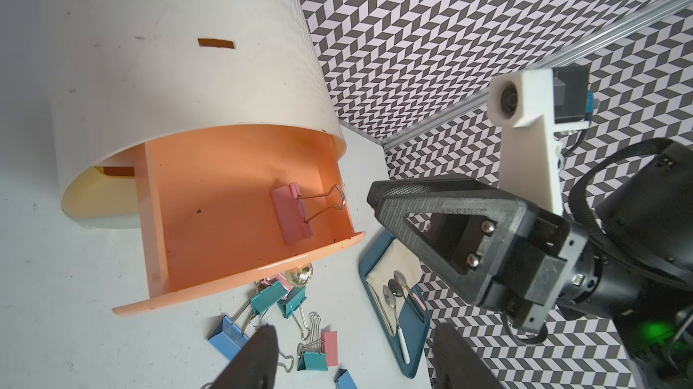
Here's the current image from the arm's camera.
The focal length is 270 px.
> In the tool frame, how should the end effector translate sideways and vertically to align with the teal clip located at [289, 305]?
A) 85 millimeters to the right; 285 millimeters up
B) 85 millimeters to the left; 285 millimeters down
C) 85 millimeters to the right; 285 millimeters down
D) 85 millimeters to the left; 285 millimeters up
B
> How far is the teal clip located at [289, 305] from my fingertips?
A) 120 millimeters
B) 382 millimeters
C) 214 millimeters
B
